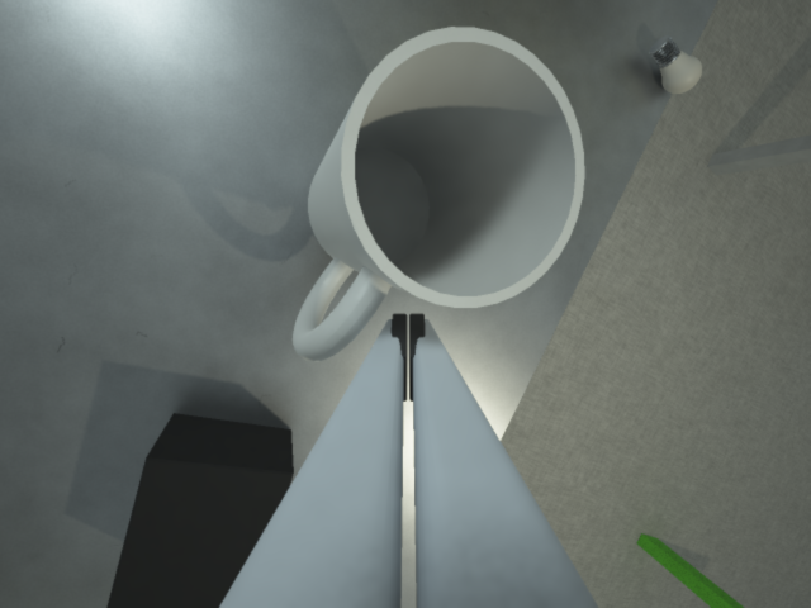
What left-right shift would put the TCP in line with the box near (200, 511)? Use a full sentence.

Centering the tool tip on the box near (200, 511) calls for a sideways translation of 8.4 cm left.

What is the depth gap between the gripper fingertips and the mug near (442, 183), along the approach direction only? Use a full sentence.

The gripper's remaining advance to be level with the mug near (442, 183) is 7.1 cm.

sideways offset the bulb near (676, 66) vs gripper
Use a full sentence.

The lateral move that lines the hand up with the bulb near (676, 66) is 15.7 cm right.

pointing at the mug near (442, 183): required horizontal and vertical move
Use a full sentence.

Relative to where the gripper currently aims, the mug near (442, 183) lies 1.6 cm right and 4.1 cm up.

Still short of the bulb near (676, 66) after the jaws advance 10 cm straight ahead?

yes

